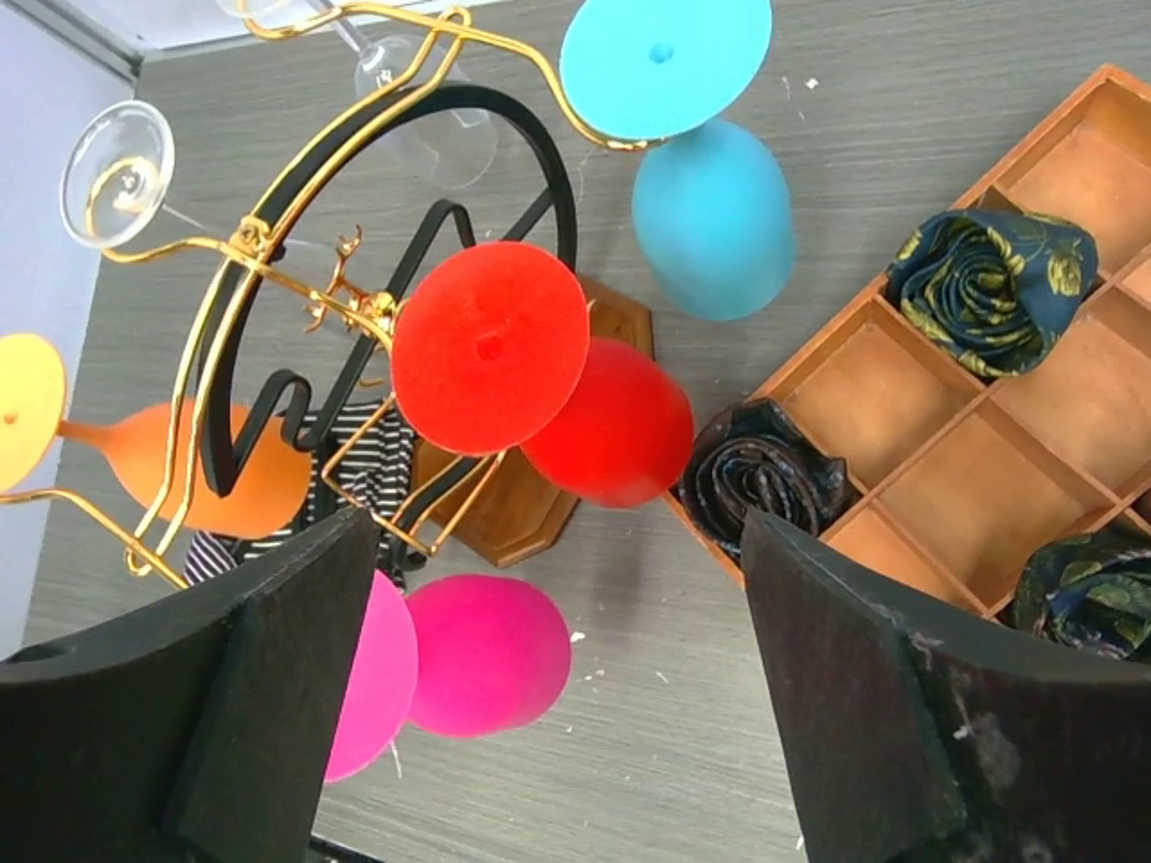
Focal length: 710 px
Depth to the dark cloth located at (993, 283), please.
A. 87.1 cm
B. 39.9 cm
B.
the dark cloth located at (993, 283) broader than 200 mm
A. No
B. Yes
A.
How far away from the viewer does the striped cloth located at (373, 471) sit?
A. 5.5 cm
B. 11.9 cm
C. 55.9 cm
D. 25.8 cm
C.
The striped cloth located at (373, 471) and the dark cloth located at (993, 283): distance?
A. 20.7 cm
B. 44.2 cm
B.
